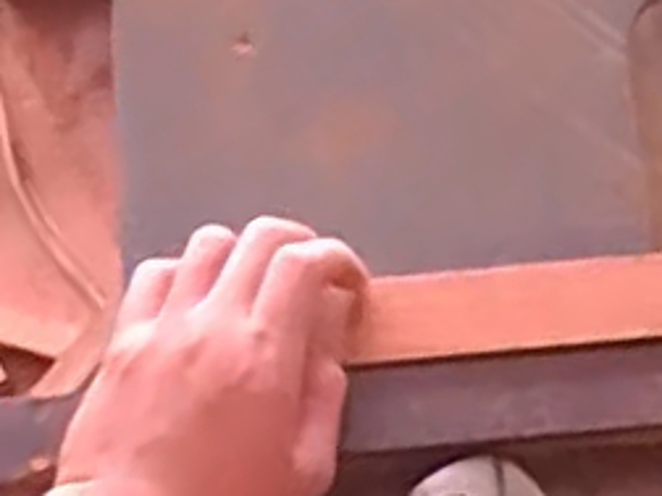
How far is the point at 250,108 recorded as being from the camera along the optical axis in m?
0.634

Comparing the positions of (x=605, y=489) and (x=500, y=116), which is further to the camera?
(x=500, y=116)

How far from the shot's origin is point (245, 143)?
0.634 m

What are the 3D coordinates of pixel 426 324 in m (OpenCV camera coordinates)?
(0.035, 0.028, 0.554)

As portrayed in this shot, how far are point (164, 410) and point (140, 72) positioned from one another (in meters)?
0.180

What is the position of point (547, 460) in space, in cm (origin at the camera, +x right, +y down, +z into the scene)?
(7.9, 7.8, 55.0)

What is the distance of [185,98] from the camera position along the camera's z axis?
0.635m

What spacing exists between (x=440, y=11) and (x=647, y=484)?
0.212 meters

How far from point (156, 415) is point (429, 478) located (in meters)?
0.105

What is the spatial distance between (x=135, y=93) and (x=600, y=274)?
21.0 centimetres

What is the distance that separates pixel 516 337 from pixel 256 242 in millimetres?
102

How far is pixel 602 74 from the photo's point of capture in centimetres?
60.8

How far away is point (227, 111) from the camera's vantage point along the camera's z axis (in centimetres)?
63.4

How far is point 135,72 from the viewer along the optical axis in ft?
2.091

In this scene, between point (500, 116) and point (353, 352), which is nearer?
point (353, 352)

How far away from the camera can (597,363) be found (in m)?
0.552

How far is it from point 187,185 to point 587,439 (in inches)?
7.84

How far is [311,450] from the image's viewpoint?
20.53 inches

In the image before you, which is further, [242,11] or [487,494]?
[242,11]

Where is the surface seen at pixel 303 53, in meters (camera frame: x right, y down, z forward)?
(-0.011, -0.080, 0.632)

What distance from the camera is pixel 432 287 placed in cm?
55.9
